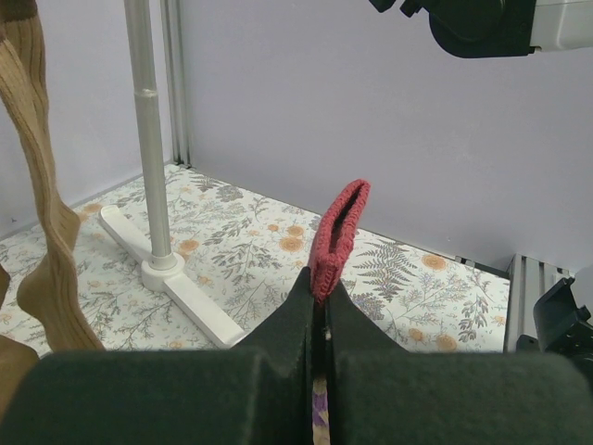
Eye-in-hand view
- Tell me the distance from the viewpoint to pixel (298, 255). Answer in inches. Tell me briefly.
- Pixel (298, 255) sits 25.2 in from the camera.
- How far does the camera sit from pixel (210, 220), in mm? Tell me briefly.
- The z-distance from the camera to pixel (210, 220) is 708 mm.
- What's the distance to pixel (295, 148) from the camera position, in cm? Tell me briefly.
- Pixel (295, 148) sits 80.8 cm from the camera.
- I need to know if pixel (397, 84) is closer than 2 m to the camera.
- yes
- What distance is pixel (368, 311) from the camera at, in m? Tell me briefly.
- The camera sees pixel (368, 311) at a depth of 0.543 m.
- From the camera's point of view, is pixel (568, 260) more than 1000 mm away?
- no
